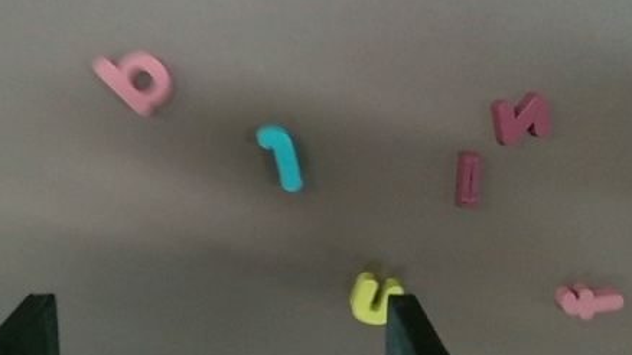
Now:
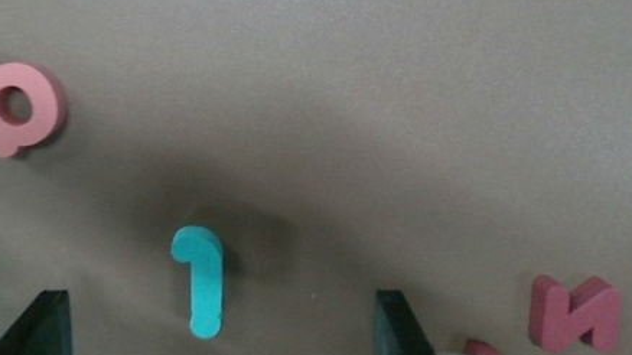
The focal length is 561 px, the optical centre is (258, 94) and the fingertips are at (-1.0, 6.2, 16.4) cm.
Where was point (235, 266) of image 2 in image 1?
[300, 143]
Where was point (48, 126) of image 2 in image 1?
[165, 89]
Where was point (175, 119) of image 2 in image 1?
[238, 63]
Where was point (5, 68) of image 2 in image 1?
[129, 57]
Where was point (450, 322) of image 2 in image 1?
[444, 145]
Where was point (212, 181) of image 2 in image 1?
[272, 95]
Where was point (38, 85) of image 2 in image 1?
[152, 64]
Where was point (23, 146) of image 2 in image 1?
[153, 105]
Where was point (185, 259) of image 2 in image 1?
[268, 146]
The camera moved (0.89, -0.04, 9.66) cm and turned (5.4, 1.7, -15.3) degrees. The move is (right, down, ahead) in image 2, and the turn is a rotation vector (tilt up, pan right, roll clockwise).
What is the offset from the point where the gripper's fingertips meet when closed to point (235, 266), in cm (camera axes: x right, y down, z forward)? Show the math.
Same point in image 1: (300, 143)
Lens distortion: small
With the camera's turn undone = (300, 143) rotated by (-5.4, -1.7, 15.3) degrees = (262, 203)
Parallax in y = 203 - 266 = -63 px
Pixels from centre = 203 - 94 = 109 px
Depth = (focal length · move down - pixels from centre · move ahead) / parallax = (561 · (-0.04) - 109 · 9.66) / (-63) = (-22.44 - 1052.94) / (-63) = -1075.38 / (-63) = 17.1 cm
Right of the camera = (x - centre x) · depth / focal length = (235 - 258) · 17.1 / 561 = -0.7 cm
Down from the camera = (y - centre y) · depth / focal length = (266 - 94) · 17.1 / 561 = 5.2 cm
Offset = (right, down, depth) - fingertips = (-0.7, 5.2, 17.1) - (-1.0, 6.2, 16.4) = (0.3, -1.0, 0.7) cm
Would the fingertips close on that exact spot? maybe
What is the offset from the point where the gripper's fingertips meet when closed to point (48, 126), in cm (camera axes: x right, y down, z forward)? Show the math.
Same point in image 1: (165, 89)
Lens distortion: small
With the camera's turn undone = (165, 89) rotated by (-5.4, -1.7, 15.3) degrees = (145, 115)
Parallax in x = 145 - 48 = 97 px
Pixels from centre = 145 - 258 = -113 px
Depth = (focal length · move right - pixels from centre · move ahead) / parallax = (561 · 0.89 - (-113) · 9.66) / 97 = (499.29 - (-1091.58)) / 97 = 1590.87 / 97 = 16.4 cm
Right of the camera = (x - centre x) · depth / focal length = (48 - 258) · 16.4 / 561 = -6.1 cm
Down from the camera = (y - centre y) · depth / focal length = (126 - 94) · 16.4 / 561 = 0.9 cm
Offset = (right, down, depth) - fingertips = (-6.1, 0.9, 16.4) - (-1.0, 6.2, 16.4) = (-5.1, -5.3, 0.0) cm
Would the fingertips close on that exact spot? no
